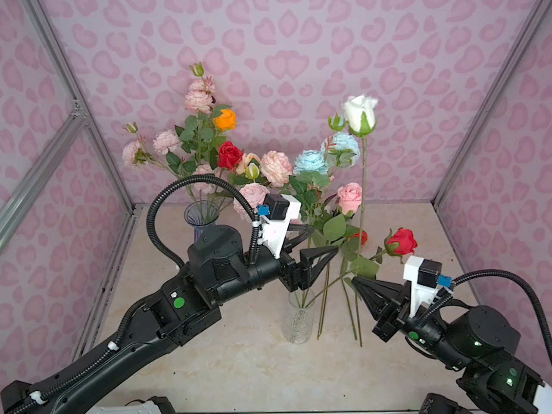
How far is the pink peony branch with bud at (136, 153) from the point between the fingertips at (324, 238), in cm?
58.3
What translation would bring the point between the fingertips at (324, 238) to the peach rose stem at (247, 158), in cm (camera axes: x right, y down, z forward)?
-14.2, -17.2, 16.6
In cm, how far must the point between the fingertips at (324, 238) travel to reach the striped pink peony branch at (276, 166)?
21.3
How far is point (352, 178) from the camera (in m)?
1.191
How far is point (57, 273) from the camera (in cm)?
86.7
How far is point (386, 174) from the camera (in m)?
1.177
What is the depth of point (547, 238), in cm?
80.6
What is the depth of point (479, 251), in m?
1.050
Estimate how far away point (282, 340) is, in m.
0.895
